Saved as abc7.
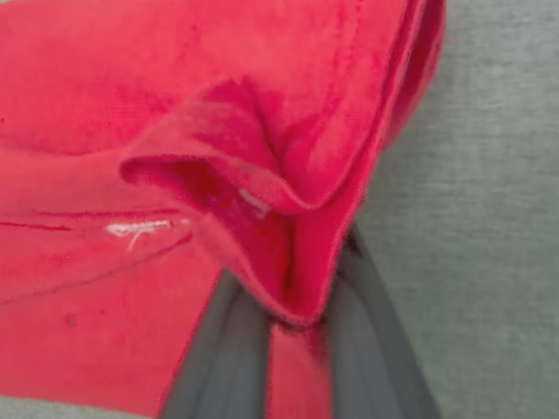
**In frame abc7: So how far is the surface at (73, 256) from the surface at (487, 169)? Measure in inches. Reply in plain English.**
From the surface at (73, 256) to the surface at (487, 169) it is 5.3 inches.

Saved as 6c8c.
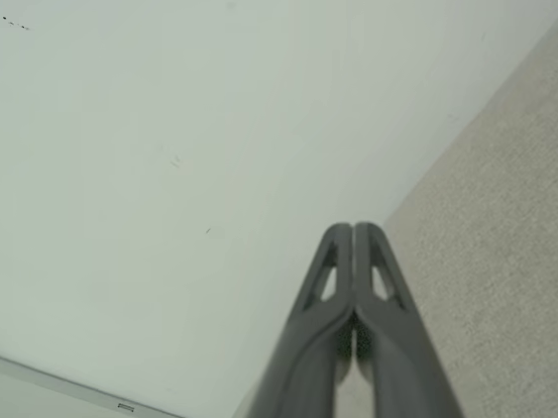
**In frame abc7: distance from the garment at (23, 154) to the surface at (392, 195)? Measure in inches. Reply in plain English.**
The straight-line distance between the garment at (23, 154) and the surface at (392, 195) is 4.9 inches.

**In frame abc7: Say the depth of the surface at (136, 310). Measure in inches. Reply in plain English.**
The picture puts the surface at (136, 310) at a depth of 6.2 inches.

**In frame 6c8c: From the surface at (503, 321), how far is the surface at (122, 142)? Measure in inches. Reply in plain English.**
A straight line from the surface at (503, 321) to the surface at (122, 142) would be 25.9 inches long.

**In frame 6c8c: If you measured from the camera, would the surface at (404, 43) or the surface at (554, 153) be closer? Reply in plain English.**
Comparing the surface at (404, 43) and the surface at (554, 153), the smaller distance from the camera belongs to the surface at (554, 153).

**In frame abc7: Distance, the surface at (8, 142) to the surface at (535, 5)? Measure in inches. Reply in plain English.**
Measured in 3D, the distance from the surface at (8, 142) to the surface at (535, 5) is 7.0 inches.

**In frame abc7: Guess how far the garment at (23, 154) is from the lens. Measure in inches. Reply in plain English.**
The range from the camera to the garment at (23, 154) is 6.3 inches.

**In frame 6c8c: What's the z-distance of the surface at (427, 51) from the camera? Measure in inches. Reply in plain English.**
The surface at (427, 51) sits 23.6 inches from the camera.

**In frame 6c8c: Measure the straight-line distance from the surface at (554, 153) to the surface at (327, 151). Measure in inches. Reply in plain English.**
The Euclidean distance from the surface at (554, 153) to the surface at (327, 151) measures 17.6 inches.

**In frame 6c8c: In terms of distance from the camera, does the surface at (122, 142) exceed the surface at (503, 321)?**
yes

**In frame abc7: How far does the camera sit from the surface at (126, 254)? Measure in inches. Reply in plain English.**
The surface at (126, 254) sits 6.1 inches from the camera.

